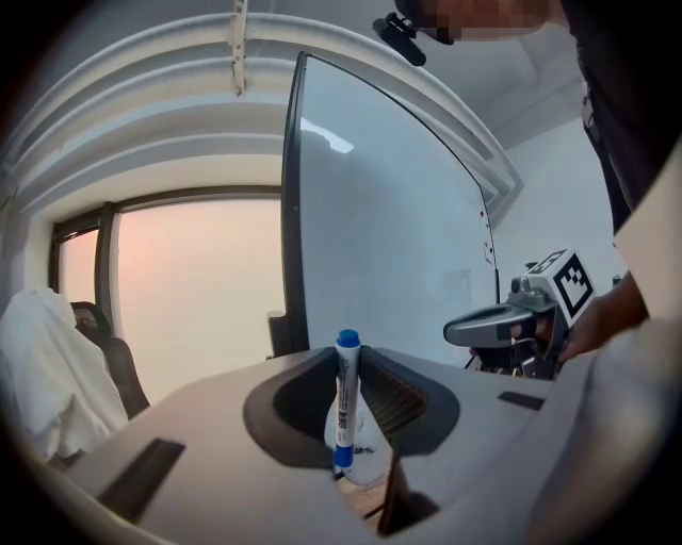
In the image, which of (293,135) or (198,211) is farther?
(198,211)

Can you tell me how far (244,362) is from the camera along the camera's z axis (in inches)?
31.68

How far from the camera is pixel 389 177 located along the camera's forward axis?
10.54 inches

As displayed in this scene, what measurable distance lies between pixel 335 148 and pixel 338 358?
26.5 cm

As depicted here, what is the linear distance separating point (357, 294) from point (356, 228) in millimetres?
90

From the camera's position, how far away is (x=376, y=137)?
0.863 feet

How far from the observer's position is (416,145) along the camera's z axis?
35.4 centimetres

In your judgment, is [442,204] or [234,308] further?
[234,308]

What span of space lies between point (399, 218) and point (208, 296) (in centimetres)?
102.1

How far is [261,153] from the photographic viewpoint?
60.5cm

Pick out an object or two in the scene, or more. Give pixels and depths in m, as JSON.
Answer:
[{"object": "marker", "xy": [344, 405], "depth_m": 0.100}]

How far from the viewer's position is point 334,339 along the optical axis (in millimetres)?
186

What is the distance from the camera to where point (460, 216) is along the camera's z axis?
0.472 metres

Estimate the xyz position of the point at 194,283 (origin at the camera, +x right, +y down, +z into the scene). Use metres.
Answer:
(-0.849, 0.075, 0.720)

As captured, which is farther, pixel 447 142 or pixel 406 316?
pixel 447 142

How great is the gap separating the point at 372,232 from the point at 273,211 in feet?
2.997

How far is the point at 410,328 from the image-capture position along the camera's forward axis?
26.9cm

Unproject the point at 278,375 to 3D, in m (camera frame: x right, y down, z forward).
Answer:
(-0.029, 0.047, 0.062)
